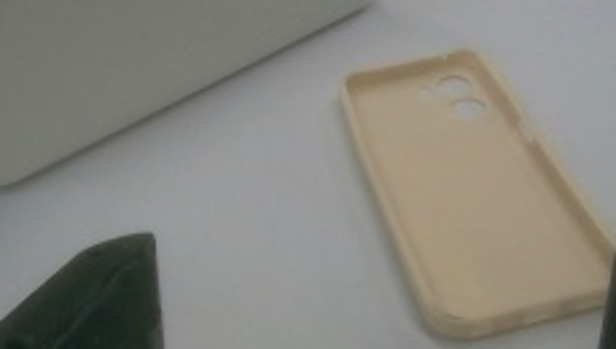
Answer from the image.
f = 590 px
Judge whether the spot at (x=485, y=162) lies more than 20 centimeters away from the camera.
yes
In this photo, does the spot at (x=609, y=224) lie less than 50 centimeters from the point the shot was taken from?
yes
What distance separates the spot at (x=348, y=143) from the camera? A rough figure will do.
29 centimeters
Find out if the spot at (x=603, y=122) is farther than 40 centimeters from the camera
no
